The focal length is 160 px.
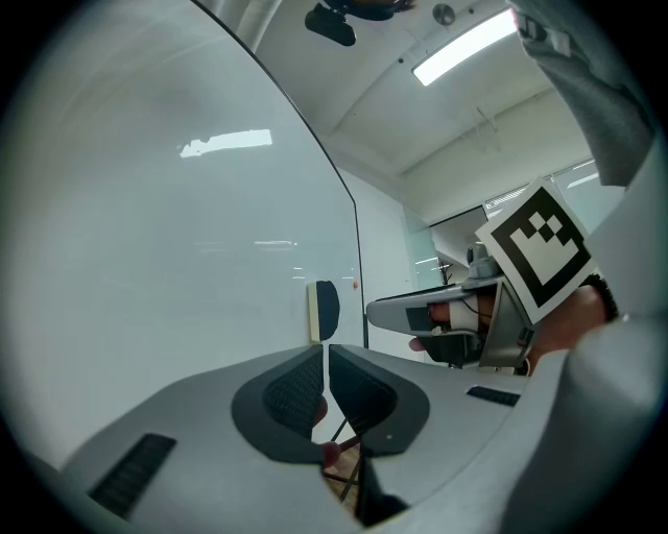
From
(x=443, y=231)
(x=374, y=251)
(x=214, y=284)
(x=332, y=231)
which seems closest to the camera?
(x=214, y=284)

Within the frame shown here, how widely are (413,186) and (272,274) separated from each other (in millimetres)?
3186

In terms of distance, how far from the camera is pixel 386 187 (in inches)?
90.07

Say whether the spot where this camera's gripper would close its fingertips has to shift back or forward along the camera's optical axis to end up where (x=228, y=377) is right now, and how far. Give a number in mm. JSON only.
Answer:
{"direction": "back", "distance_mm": 55}

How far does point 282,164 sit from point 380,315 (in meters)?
0.307

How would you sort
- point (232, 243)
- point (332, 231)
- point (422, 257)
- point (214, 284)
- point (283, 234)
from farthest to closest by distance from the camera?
point (422, 257)
point (332, 231)
point (283, 234)
point (232, 243)
point (214, 284)

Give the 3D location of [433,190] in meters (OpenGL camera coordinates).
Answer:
(1.756, 1.366, -2.355)

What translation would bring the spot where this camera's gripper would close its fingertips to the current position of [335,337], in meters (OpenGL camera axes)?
(-0.005, -0.127, -0.273)

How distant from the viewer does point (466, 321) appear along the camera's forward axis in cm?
9.5

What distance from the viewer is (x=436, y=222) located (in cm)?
245.1

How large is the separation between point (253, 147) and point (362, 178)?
2095 millimetres

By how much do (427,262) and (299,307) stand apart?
7.754 feet

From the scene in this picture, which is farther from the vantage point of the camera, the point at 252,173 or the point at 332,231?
the point at 332,231

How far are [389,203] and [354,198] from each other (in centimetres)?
66.3

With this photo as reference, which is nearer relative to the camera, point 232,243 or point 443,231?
point 232,243

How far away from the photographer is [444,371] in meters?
0.060

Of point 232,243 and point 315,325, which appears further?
point 315,325

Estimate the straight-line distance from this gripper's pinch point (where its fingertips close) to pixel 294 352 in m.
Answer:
0.038

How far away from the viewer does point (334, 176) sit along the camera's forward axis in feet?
1.869

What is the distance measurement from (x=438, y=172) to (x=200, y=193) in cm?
329.1

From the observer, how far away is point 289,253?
261 millimetres

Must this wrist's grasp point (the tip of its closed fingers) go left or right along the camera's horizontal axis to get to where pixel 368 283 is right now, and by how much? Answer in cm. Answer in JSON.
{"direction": "right", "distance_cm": 27.2}

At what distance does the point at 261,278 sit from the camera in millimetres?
196

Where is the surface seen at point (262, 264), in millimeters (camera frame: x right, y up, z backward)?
(-97, 4, -201)

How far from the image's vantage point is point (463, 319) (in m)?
0.096

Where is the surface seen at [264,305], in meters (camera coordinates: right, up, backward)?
(-0.092, -0.050, -0.195)

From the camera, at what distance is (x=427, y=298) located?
0.368 ft
